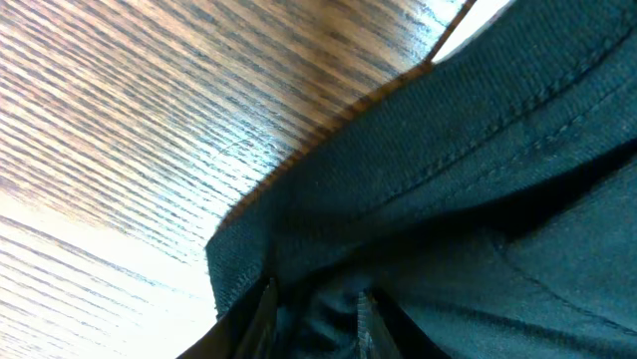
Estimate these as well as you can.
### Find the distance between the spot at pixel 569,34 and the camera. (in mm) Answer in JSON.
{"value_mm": 62}

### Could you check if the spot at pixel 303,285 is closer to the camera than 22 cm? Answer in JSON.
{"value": true}

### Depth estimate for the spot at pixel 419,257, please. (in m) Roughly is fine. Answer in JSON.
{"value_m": 0.09}

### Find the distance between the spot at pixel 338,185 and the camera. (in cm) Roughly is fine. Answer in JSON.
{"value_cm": 8}

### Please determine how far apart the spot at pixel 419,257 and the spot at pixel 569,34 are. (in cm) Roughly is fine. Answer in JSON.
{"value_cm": 6}

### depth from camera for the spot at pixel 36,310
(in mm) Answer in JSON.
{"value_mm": 121}

